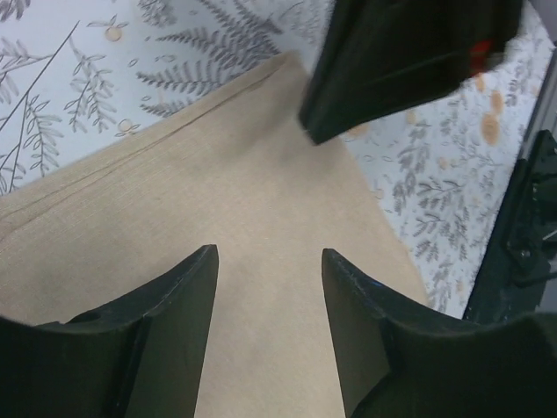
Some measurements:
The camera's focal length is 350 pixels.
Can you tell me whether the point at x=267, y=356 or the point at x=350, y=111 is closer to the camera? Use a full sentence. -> Measured from the camera, the closer of the point at x=267, y=356 and the point at x=350, y=111 is the point at x=350, y=111.
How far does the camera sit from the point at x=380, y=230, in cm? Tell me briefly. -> The depth of the point at x=380, y=230 is 30.7 cm.
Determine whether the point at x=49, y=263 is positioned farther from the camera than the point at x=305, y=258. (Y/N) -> N.
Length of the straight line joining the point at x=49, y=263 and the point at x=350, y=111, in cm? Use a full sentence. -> A straight line from the point at x=49, y=263 to the point at x=350, y=111 would be 17.8 cm long.
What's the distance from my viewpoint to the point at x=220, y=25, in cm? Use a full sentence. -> In camera coordinates, the point at x=220, y=25 has a depth of 24.1 cm.
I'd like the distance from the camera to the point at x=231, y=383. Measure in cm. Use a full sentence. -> The camera is separated from the point at x=231, y=383 by 22.8 cm.
